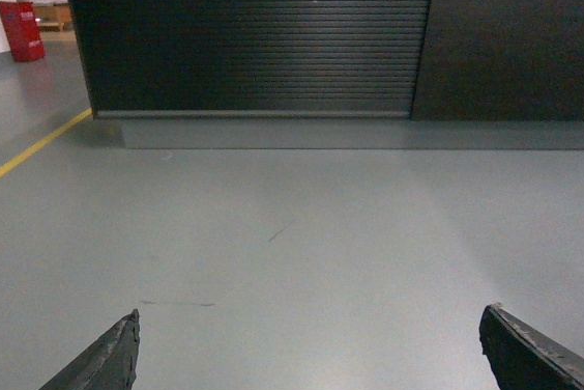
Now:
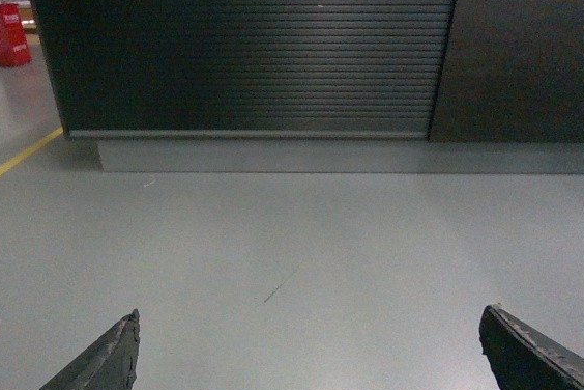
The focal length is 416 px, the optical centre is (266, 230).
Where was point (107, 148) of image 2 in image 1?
[129, 128]
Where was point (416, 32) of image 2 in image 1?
[398, 24]
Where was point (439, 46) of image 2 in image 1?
[418, 35]
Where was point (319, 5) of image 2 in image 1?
[311, 1]
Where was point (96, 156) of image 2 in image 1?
[119, 134]
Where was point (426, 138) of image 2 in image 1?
[408, 117]
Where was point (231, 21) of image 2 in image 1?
[239, 14]
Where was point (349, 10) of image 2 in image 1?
[340, 5]
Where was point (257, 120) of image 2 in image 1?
[261, 101]
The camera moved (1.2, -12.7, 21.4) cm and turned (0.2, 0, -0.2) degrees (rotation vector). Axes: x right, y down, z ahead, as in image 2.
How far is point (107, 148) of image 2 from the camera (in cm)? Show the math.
Match in image 1: (129, 128)
Lens distortion: small
Corrected for the turn = (129, 128) rotated by (-0.2, 0, 0.2) degrees = (129, 129)
Shift in x = 129 - 107 = 22 px
Pixels from centre = 129 - 266 = -137 px
Depth = (focal length · move right - pixels from centre · move ahead) / shift = (416 · 1.2 - (-137) · 21.4) / 22 = (499.2 - (-2931.8)) / 22 = 3431 / 22 = 156.0 cm
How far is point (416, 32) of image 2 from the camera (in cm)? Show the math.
Match in image 1: (398, 24)
Lens distortion: small
Corrected for the turn = (398, 24) rotated by (-0.2, 0, 0.2) degrees = (398, 26)
Shift in x = 398 - 416 = -18 px
Pixels from centre = 398 - 266 = 132 px
Depth = (focal length · move right - pixels from centre · move ahead) / shift = (416 · 1.2 - 132 · 21.4) / (-18) = (499.2 - 2824.8) / (-18) = -2325.6 / (-18) = 129.2 cm
